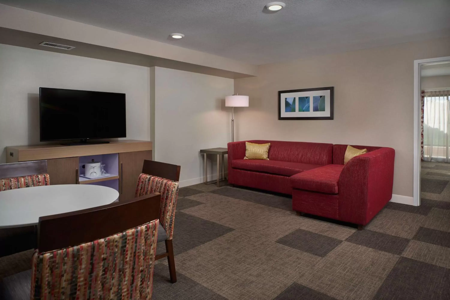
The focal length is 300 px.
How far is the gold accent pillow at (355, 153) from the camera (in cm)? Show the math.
Opposite edges: (343, 162), (366, 149)
True size: about 37.4 cm
Apparent size = sqrt((366 - 343)^2 + (162 - 149)^2) = 26 px
Distance from the camera = focal length * true size / apparent size = 300 * 37.4 / 26 = 431.5 cm
